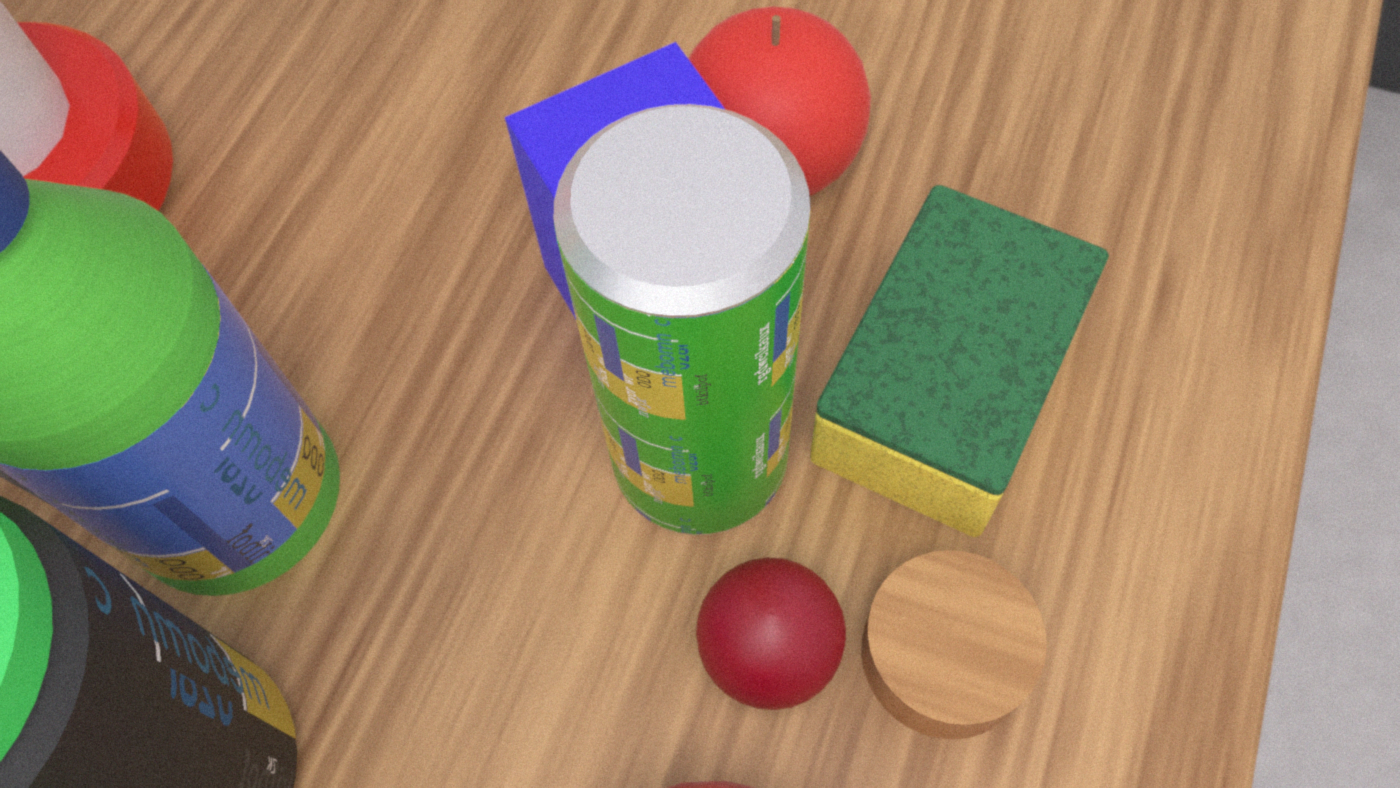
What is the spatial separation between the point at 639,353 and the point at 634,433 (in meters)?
0.045

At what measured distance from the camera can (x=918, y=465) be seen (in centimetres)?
32.3

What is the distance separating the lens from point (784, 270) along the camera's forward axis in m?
0.236

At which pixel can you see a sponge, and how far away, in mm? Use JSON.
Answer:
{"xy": [955, 358], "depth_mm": 329}

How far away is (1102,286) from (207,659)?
285 mm

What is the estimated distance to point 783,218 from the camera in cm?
23.7

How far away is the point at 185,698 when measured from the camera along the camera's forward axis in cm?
25.4

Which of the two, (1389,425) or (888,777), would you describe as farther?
(1389,425)

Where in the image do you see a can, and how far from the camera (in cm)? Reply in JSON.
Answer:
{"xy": [688, 306], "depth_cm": 23.2}

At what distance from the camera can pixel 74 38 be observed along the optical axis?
398 millimetres

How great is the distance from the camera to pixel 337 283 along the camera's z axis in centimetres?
39.2

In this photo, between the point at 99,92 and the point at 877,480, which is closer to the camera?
the point at 877,480

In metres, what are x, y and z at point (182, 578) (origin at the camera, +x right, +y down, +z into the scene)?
(-0.145, 0.052, 0.330)

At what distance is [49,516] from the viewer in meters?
0.358

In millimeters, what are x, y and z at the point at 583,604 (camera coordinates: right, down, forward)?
(-34, 61, 341)

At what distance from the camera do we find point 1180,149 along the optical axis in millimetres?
407

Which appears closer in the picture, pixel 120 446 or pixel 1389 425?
pixel 120 446

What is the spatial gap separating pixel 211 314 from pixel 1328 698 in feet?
3.848

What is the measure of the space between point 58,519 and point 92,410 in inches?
5.19
